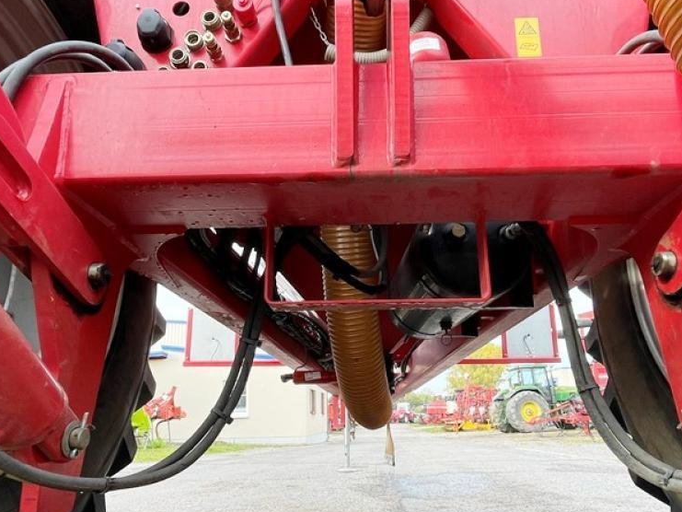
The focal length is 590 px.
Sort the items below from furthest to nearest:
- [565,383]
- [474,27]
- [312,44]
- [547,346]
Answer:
[565,383], [547,346], [312,44], [474,27]

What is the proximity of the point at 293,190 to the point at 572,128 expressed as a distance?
15.8 inches

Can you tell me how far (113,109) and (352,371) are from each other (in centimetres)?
122

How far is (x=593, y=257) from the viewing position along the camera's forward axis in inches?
44.5

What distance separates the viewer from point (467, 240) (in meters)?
1.27

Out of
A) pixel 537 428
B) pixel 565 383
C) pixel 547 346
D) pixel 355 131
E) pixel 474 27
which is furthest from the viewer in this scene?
pixel 565 383

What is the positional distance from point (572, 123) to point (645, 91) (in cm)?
12

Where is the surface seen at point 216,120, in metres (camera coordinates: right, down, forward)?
(-0.17, -0.19, 0.86)

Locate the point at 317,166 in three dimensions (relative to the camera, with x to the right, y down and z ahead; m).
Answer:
(-0.03, -0.12, 0.81)

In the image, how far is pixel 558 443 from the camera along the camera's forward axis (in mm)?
10553

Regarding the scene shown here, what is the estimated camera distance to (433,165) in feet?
2.59

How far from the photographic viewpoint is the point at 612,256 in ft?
3.59

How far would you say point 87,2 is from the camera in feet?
4.97

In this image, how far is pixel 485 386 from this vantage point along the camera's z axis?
25761 millimetres

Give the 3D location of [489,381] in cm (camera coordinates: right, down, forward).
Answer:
(769, 646, 2982)

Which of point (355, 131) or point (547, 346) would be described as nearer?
point (355, 131)

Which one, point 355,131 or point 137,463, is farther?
point 137,463

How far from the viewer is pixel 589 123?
2.60ft

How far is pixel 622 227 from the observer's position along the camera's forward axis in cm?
97

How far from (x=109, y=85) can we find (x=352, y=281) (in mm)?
580

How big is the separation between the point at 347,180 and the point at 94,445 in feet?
2.60

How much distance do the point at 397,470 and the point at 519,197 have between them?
5.33 m
